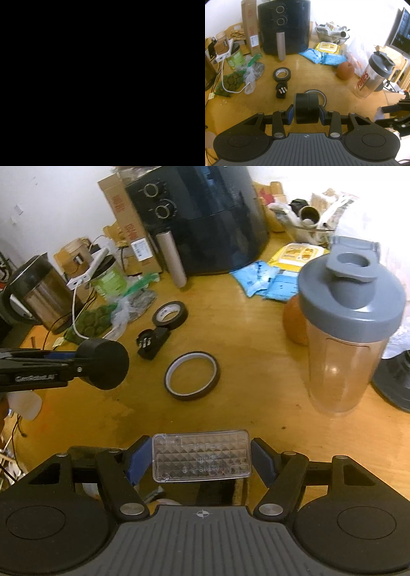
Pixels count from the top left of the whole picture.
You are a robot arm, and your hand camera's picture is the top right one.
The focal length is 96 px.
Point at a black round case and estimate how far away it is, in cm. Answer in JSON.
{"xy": [307, 107], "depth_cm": 13.4}
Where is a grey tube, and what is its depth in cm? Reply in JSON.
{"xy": [281, 46], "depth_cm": 35.4}
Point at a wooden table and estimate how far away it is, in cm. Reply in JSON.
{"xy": [320, 79], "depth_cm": 38.7}
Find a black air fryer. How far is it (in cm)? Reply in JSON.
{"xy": [284, 25], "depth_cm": 33.0}
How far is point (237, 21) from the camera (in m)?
0.505
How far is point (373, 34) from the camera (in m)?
0.583
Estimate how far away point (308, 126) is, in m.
0.273
